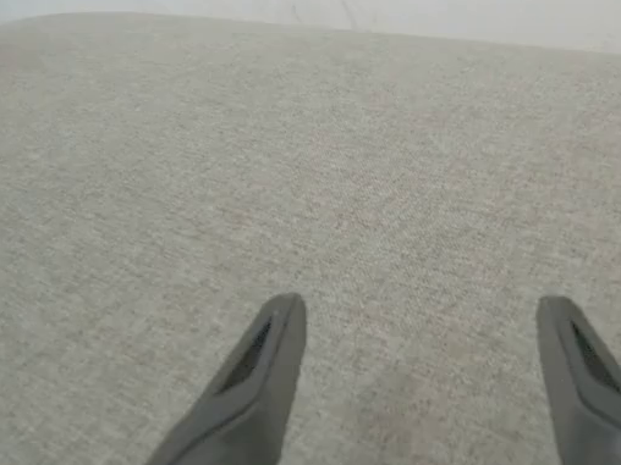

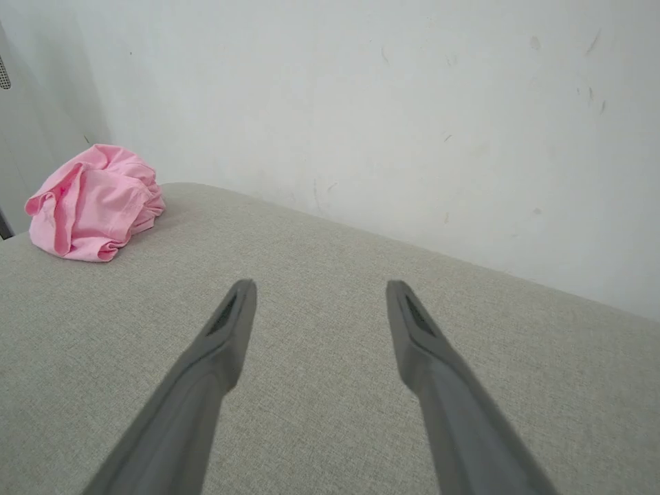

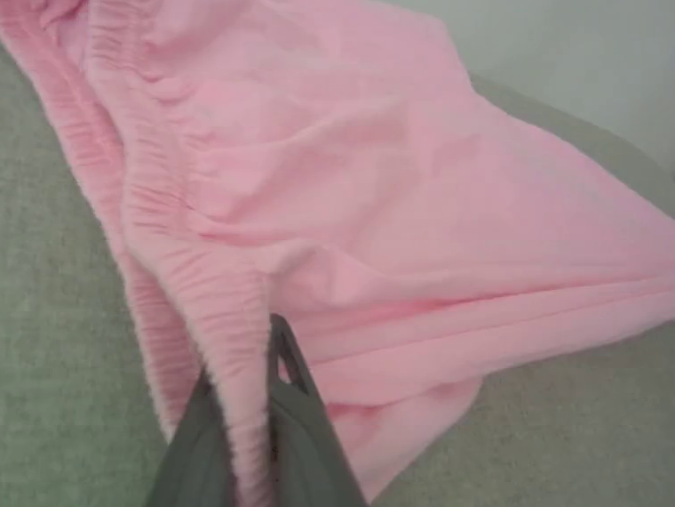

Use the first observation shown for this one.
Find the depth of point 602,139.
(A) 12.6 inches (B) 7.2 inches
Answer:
B
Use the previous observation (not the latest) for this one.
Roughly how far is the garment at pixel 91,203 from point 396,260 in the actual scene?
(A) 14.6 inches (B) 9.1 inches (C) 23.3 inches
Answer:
A
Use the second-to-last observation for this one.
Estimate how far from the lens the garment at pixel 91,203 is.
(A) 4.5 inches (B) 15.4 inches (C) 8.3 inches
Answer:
B
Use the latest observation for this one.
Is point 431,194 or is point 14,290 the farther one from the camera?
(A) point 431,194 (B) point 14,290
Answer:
A
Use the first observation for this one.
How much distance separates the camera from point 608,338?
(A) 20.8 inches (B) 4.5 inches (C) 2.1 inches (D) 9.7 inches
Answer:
B
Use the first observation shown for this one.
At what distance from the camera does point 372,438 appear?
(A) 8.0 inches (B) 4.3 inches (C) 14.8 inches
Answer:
B
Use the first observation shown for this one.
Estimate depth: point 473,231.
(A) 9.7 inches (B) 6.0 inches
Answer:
B
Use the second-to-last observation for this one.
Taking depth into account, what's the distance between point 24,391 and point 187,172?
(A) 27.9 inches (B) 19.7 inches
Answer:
A
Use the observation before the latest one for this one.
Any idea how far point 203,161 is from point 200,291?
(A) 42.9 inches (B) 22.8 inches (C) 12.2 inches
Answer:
B
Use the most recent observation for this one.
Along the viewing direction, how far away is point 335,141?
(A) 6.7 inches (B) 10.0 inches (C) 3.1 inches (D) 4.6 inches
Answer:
A
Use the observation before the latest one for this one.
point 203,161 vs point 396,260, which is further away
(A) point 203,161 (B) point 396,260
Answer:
A
